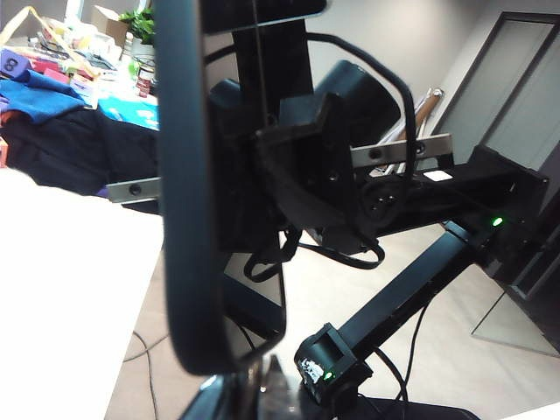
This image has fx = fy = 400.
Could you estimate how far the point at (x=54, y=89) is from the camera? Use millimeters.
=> 897 mm
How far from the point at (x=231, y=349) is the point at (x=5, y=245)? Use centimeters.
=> 66.8 cm
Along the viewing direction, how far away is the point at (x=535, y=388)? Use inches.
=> 98.4 in
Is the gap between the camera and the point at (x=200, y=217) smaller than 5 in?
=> Yep
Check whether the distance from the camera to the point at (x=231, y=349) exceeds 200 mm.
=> Nope
